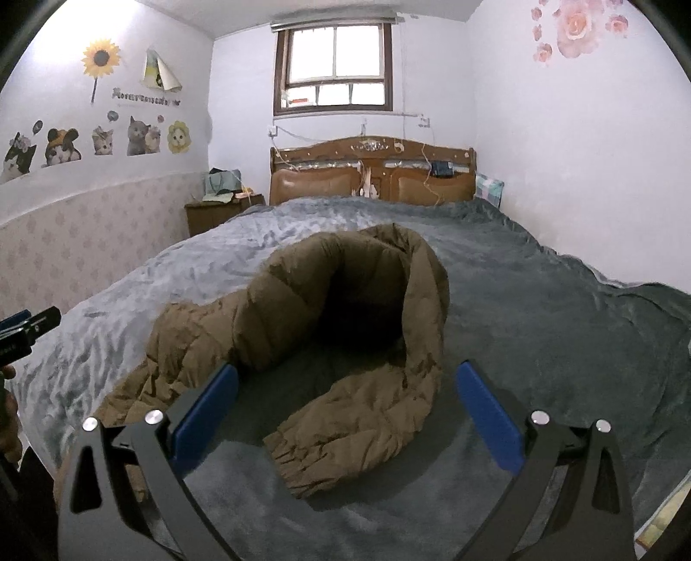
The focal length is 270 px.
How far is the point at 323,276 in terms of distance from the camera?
356mm

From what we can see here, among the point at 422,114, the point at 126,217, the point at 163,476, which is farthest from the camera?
the point at 422,114

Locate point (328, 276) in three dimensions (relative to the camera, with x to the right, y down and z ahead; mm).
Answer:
(-28, -10, 361)

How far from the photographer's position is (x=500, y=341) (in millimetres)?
468

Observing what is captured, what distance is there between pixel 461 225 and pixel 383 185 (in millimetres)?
894

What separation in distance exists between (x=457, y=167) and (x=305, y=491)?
2.385 m

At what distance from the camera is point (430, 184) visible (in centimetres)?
199.0

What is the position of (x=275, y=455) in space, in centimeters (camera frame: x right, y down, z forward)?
(-8.0, 18.8, 24.0)

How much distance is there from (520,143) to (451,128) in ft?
2.846

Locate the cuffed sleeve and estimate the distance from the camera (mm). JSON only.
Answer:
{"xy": [346, 445], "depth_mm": 241}

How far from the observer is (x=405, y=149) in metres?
2.023

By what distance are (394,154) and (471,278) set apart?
169.2 cm

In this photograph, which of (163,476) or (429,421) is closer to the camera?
(163,476)

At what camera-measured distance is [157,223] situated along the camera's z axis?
5.296 feet

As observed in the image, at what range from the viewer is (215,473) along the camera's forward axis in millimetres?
229

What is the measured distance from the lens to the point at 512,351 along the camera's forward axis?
1.428 feet

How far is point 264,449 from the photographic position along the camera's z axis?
27.6 cm

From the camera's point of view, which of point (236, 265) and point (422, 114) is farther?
point (422, 114)
